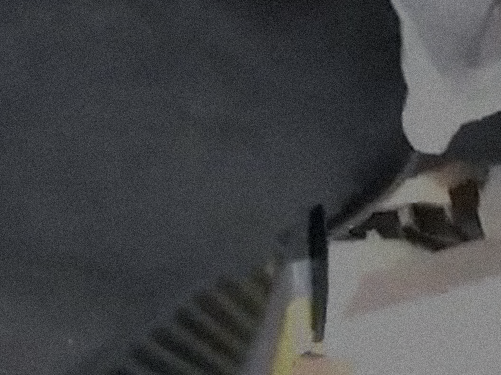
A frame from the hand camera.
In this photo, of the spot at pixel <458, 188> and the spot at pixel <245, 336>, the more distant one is the spot at pixel <458, 188>.
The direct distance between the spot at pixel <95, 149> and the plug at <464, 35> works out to 6.9 cm.
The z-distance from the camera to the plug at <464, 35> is 11.3 cm.
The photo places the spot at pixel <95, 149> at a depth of 15.3 cm.
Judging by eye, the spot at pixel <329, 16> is 12.7 cm from the camera.
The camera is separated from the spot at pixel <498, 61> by 11.2 cm.
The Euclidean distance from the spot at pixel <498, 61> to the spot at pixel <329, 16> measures 2.8 cm.
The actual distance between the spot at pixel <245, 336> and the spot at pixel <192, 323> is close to 0.6 cm.
